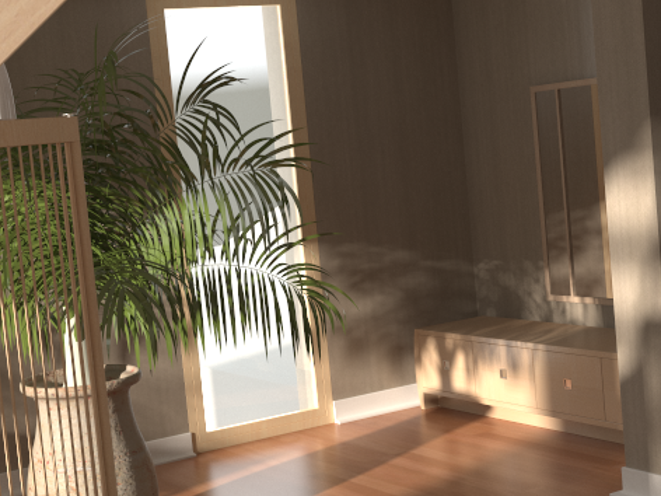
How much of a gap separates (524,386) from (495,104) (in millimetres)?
1682

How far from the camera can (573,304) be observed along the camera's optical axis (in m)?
6.82

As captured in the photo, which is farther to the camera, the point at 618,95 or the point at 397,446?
the point at 397,446

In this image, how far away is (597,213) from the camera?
6581mm

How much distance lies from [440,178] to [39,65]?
8.23ft

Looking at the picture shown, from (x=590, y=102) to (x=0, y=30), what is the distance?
562 cm

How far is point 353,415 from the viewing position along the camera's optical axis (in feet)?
22.9

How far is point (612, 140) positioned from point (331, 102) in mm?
2182

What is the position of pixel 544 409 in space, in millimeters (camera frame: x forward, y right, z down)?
(6270, 1044, 798)

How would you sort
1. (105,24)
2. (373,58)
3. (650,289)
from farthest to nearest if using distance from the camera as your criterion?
(373,58)
(105,24)
(650,289)

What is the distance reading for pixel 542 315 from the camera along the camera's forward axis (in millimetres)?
7024

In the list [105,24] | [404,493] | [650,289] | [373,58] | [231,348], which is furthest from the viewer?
[373,58]

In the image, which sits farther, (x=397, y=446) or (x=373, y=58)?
(x=373, y=58)

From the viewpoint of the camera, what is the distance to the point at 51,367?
5.97 metres

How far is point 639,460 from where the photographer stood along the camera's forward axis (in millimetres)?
5108

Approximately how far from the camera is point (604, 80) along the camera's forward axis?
5.01 meters

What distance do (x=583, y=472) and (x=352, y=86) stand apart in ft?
8.28

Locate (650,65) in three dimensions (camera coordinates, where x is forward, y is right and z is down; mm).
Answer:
(4846, 1198, -690)

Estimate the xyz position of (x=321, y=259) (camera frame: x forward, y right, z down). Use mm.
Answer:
(6847, -53, 65)

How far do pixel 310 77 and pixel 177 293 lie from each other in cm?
241

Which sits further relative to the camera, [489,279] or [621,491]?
[489,279]

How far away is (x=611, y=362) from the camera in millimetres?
5863

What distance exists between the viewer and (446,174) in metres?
7.32
